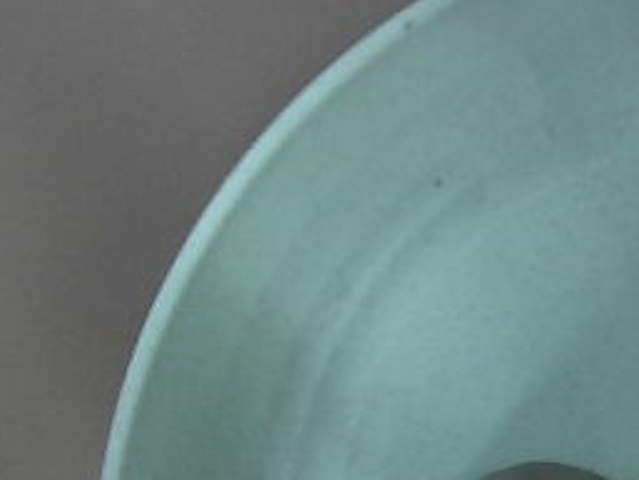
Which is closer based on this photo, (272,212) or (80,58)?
(272,212)

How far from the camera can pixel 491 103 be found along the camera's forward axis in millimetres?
176

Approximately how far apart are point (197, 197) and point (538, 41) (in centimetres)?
6.5

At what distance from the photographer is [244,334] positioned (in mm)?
179

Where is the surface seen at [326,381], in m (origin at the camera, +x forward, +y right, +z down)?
(0.186, 0.001, 0.023)

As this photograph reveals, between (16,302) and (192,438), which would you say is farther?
(16,302)

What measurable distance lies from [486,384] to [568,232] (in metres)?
0.028

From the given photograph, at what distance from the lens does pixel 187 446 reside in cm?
17.8

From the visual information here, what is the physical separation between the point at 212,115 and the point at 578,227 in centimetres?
6.5

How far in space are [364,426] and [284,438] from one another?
0.042 ft

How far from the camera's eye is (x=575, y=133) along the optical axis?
0.179 m

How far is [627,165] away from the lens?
178mm

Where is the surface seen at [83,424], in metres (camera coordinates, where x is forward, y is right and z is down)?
(0.204, -0.040, 0.032)

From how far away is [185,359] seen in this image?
0.574ft

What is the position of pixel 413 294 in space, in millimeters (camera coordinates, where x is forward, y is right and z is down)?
(184, 15, 9)

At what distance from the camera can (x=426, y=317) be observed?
0.184 metres

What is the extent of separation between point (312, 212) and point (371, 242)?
0.46 inches

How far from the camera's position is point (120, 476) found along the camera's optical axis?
173 millimetres

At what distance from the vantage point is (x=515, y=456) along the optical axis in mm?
180

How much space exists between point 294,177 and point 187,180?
3.5 cm

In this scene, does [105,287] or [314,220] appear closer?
[314,220]
